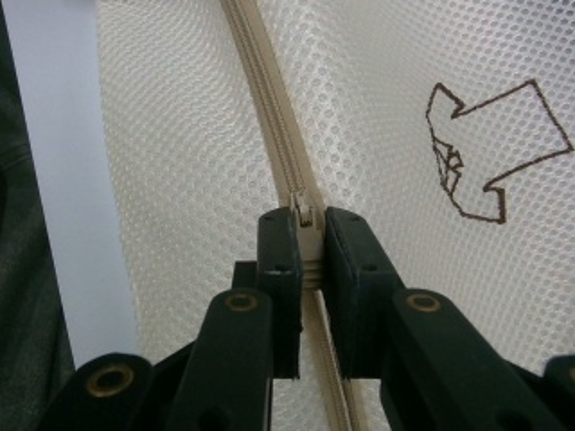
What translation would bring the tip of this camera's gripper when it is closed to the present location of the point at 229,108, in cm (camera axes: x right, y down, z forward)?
(-2.3, -4.0, 1.0)

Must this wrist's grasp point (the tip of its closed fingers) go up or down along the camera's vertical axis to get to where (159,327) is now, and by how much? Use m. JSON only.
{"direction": "down", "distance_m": 0.029}

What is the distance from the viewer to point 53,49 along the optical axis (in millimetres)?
165

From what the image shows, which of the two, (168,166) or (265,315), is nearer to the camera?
(265,315)

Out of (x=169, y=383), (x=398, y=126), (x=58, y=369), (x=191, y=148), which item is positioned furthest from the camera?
(x=58, y=369)

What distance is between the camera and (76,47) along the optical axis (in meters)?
0.17

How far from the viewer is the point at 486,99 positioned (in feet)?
0.56

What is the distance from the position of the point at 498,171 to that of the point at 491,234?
0.088 ft

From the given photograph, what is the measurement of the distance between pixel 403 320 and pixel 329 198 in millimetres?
50

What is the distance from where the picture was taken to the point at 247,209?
0.364 ft

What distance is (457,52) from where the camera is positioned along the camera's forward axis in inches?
6.81

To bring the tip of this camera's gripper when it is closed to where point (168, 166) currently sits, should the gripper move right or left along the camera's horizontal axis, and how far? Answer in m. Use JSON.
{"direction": "left", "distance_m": 0.044}

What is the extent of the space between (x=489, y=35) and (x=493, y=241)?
0.296 feet

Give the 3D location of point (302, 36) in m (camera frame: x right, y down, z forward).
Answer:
(0.004, -0.052, 0.114)

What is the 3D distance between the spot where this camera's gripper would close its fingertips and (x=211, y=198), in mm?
30

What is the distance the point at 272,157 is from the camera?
110mm

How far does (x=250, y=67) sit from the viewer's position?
117mm

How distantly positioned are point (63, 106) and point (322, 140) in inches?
4.56

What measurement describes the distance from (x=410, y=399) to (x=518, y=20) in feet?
0.57

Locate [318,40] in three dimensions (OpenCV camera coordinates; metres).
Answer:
(0.009, -0.052, 0.115)

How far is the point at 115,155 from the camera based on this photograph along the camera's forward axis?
14.2 centimetres

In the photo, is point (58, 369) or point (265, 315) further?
point (58, 369)

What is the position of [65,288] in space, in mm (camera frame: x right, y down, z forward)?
(-83, 27, 143)

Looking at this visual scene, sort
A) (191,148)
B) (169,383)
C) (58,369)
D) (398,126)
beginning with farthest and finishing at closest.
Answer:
(58,369) → (398,126) → (191,148) → (169,383)

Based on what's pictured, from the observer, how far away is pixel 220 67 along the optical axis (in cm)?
12.9

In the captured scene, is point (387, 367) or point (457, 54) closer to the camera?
point (387, 367)

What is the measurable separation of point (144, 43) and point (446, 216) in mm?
139
